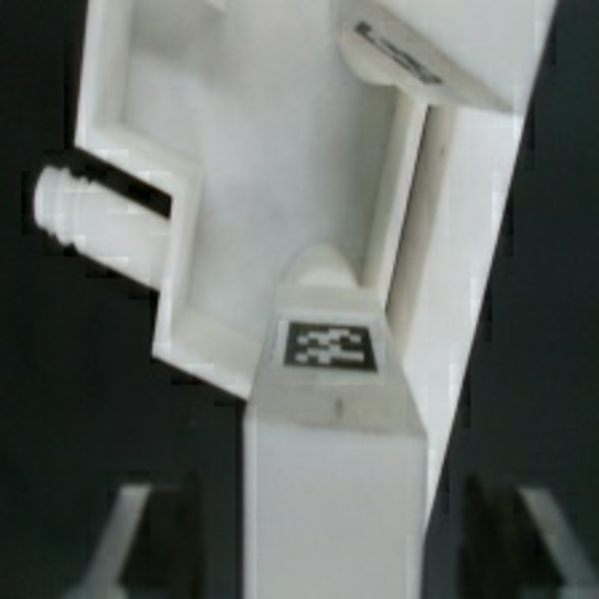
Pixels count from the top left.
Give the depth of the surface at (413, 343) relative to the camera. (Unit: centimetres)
13.8 centimeters
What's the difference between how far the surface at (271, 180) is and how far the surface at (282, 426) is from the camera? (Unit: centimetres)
8.7 centimeters
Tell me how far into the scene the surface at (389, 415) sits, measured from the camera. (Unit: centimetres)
7.5 centimeters
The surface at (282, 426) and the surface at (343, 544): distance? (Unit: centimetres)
1.6 centimeters
